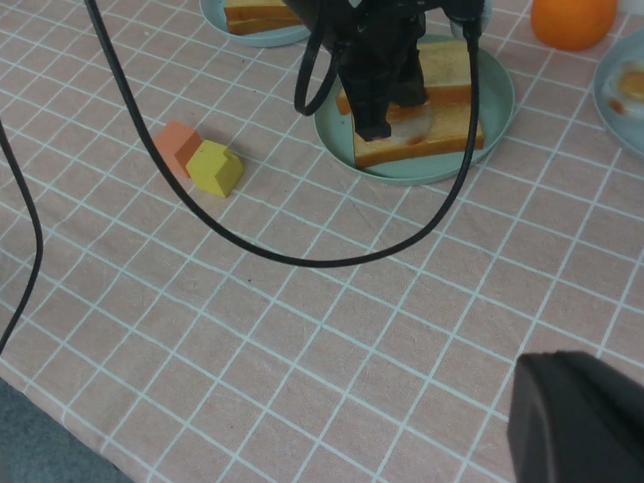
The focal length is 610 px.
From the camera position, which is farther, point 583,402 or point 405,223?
point 405,223

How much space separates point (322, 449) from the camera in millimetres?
438

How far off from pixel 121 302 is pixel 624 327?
407 millimetres

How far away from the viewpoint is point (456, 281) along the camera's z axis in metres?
0.495

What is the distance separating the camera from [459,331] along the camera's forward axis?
47.2 cm

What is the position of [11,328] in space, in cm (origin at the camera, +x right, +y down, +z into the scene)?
(-27.1, 7.6, 53.0)

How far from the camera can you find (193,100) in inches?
25.51

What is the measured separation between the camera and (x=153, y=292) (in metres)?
0.532

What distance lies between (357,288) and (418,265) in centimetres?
5.5

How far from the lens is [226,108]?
0.635 metres

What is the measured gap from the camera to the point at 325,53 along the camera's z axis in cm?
66.5

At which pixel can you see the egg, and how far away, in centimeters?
(411, 128), 55.1 centimeters

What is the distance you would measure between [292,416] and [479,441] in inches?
5.34

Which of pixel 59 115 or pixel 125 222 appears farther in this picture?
pixel 59 115

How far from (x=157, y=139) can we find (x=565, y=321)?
0.391 metres

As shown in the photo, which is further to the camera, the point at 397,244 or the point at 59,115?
the point at 59,115

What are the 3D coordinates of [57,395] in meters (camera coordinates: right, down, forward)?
(-0.216, 0.126, 0.493)

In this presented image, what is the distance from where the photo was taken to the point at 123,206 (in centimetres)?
59.0
